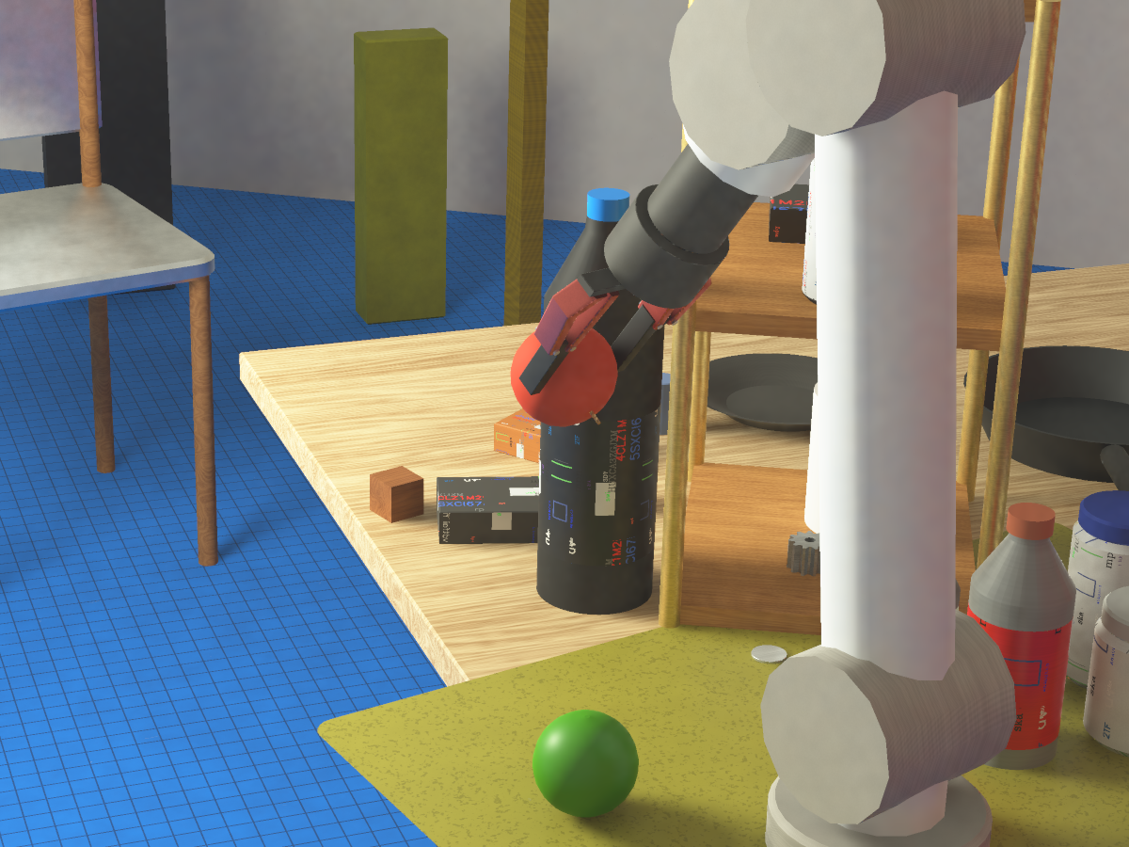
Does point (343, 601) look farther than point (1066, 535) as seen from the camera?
Yes

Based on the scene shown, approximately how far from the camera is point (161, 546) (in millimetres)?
3383

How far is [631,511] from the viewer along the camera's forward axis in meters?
1.71

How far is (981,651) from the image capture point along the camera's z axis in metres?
1.39

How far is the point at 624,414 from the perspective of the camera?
1.67 meters

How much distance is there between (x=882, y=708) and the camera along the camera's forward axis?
1.34 metres

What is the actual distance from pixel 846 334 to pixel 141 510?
2335 mm

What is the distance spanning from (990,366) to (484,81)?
2837 millimetres

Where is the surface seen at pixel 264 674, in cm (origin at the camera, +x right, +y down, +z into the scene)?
(-39.0, 32.6, 303.4)

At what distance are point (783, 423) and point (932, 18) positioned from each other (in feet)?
2.72

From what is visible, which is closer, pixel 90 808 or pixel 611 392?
pixel 611 392

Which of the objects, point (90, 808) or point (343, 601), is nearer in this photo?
point (90, 808)

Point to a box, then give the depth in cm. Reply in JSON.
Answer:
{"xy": [487, 509], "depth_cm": 183.3}

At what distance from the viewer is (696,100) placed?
1371 mm

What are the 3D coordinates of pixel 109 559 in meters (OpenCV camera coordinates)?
(-0.650, 0.194, 3.338)

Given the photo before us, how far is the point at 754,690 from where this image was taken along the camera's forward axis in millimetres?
1630

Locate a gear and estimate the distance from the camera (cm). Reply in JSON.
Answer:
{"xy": [804, 553], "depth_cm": 175.9}

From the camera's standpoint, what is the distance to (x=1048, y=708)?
5.012ft

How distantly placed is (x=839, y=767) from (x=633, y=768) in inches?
5.72
